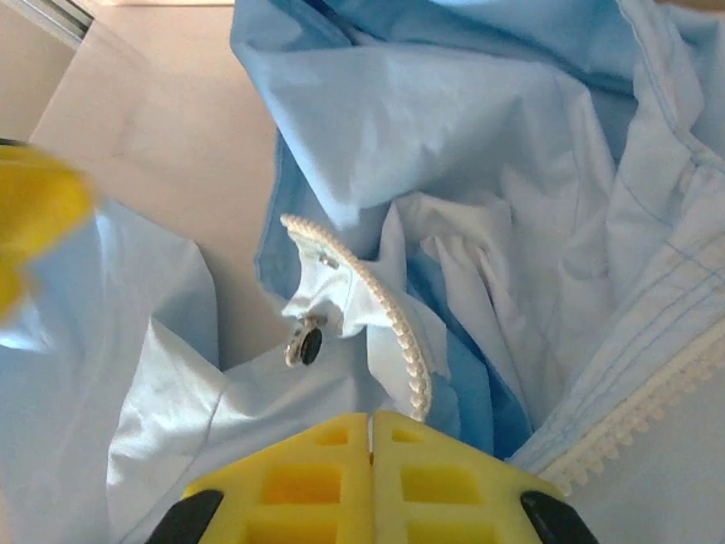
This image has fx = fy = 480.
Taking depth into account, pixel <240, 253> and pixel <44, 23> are 20in apart.
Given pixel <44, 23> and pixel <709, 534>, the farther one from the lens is pixel <44, 23>.
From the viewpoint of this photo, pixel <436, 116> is 8in away.
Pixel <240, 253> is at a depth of 12in.
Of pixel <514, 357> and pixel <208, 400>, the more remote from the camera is pixel <208, 400>.
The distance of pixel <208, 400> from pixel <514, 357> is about 5in.
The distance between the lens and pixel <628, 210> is 7in.
